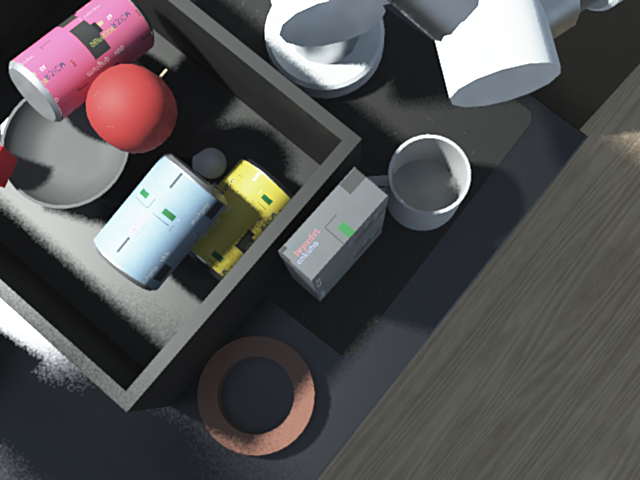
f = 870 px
Question: I'd like the distance from the camera to the surface at column 144, row 155. A rough figure will do. Reply in plain English.
Answer: Estimated at 92 cm.

Question: Looking at this photo, what's the depth of the mug at column 425, row 182? A rough figure will do. Reply in plain English.
Answer: Estimated at 90 cm.

Question: how about the bulb at column 207, row 163, is it farther than 60 cm from the camera
Write 1 for yes and 0 for no.
Answer: 1

Question: How much distance separates the camera from the can at column 80, row 55? A rough figure will do. Reply in plain English.
Answer: It's roughly 76 cm from the lens.

Question: Calculate the distance from the mug at column 425, row 182 to the surface at column 536, row 247. A rough figure will do. Reply in plain English.
Answer: Around 100 cm, point to point.

Question: What's the distance to the surface at column 289, row 18 from the camera position? A rough figure will do. Reply in plain English.
Answer: Looks like 73 cm.

Question: Which is farther away in this picture, the surface at column 495, row 168 or the surface at column 432, row 340? Reply in plain English.
Answer: I think the surface at column 432, row 340.

